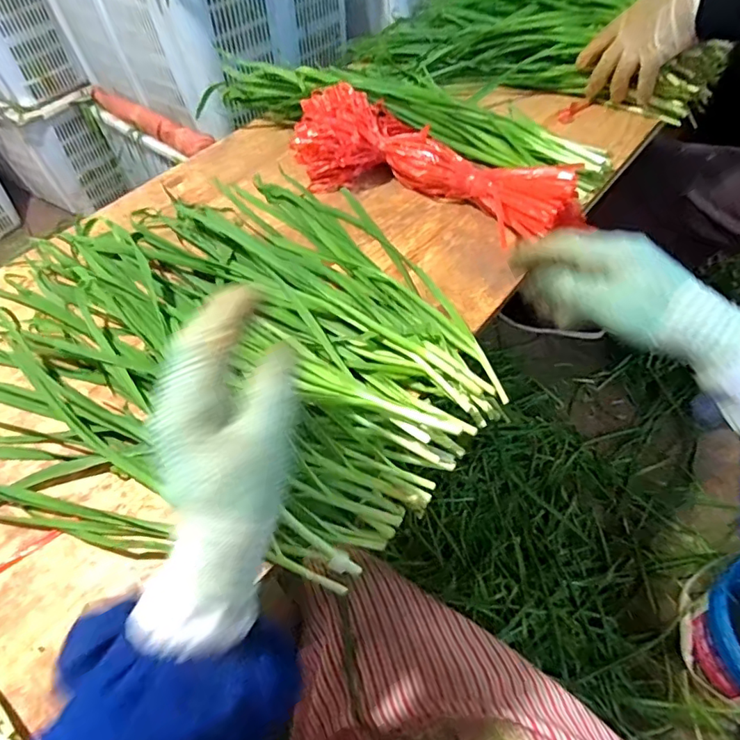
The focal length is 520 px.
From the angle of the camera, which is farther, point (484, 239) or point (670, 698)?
point (670, 698)

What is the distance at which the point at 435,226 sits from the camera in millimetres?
550

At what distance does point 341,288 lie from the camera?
18.46 inches

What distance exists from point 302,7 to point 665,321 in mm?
1004

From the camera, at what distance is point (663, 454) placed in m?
1.00

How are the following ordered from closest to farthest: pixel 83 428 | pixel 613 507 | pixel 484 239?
pixel 83 428, pixel 484 239, pixel 613 507

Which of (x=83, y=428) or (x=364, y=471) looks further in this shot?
(x=83, y=428)

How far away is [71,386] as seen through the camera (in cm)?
44.1

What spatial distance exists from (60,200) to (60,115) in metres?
0.29

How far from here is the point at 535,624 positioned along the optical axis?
79.5 centimetres

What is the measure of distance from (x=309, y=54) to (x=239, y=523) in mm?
1103

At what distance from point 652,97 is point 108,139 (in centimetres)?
127.9

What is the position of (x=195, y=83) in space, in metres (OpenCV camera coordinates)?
(-0.330, -0.544, 0.991)

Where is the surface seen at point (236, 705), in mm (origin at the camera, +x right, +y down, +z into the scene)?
(-57, 143, 223)

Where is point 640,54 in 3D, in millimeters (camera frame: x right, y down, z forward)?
(306, -357, 592)

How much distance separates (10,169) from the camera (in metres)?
1.53

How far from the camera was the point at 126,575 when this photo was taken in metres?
0.34

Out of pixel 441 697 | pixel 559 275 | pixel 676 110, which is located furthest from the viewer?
pixel 676 110

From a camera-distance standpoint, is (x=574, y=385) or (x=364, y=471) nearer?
(x=364, y=471)

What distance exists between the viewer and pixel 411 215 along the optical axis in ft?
1.85

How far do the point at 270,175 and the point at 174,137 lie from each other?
2.004ft

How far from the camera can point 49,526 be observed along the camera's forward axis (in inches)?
14.27

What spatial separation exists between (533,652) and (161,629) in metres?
0.71
